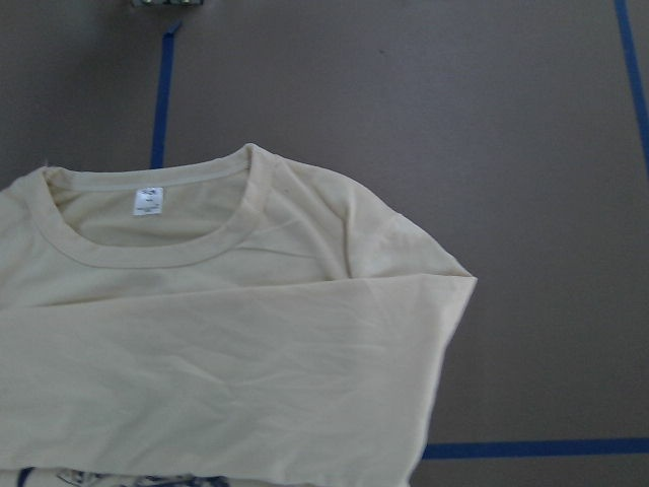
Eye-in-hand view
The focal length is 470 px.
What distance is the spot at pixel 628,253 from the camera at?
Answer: 35.7cm
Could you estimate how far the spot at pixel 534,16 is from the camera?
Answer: 41.4cm
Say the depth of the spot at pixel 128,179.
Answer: 37.5cm
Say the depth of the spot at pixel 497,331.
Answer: 34.2cm
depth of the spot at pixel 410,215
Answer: 36.6cm
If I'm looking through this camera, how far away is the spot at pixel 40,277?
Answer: 35.4cm
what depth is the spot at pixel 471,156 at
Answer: 37.9cm
